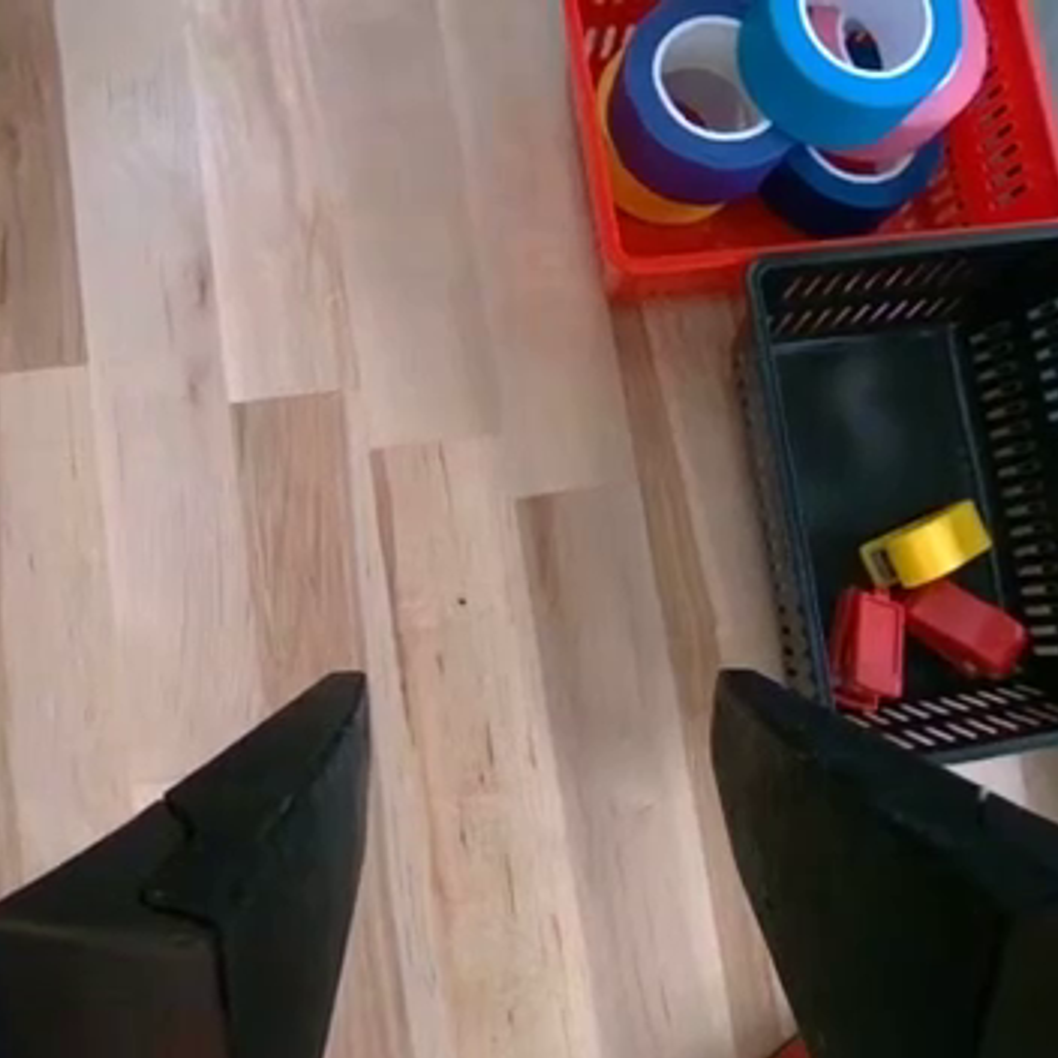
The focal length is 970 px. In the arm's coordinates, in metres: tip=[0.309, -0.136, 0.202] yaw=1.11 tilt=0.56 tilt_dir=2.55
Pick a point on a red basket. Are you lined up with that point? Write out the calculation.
Red basket: pixel (1002, 184)
Spot straight below the gripper: (444, 726)
Offset right in the picture ≈ 0.183 m
Offset up in the picture ≈ 0.178 m
Picture right, in the arm's axes = (cos(yaw), sin(yaw)) = (cos(1.11), sin(1.11)) = (0.445, 0.896)
Picture up, in the arm's axes = (-sin(yaw), cos(yaw)) = (-0.896, 0.445)
Move = offset right · picture right + offset up · picture up = 0.183 · (0.445, 0.896) + 0.178 · (-0.896, 0.445) = (-0.078, 0.243) m
Goal = tip + move = (0.309, -0.136) + (-0.078, 0.243) = (0.231, 0.107) m
Length of the move = √((-0.078)² + 0.243²) = 0.255 m
Lined up (within 0.02 m)? 0.255 ≥ 0.02, so no
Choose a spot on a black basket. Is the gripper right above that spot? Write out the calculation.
Black basket: pixel (930, 386)
Spot straight below the gripper: (444, 726)
Offset right in the picture ≈ 0.172 m
Offset up in the picture ≈ 0.120 m
Picture right, in the arm's axes = (cos(yaw), sin(yaw)) = (cos(1.11), sin(1.11)) = (0.445, 0.896)
Picture up, in the arm's axes = (-sin(yaw), cos(yaw)) = (-0.896, 0.445)
Move = offset right · picture right + offset up · picture up = 0.172 · (0.445, 0.896) + 0.120 · (-0.896, 0.445) = (-0.031, 0.208) m
Goal = tip + move = (0.309, -0.136) + (-0.031, 0.208) = (0.278, 0.072) m
Length of the move = √((-0.031)² + 0.208²) = 0.210 m
Lined up (within 0.02 m)? 0.210 ≥ 0.02, so no
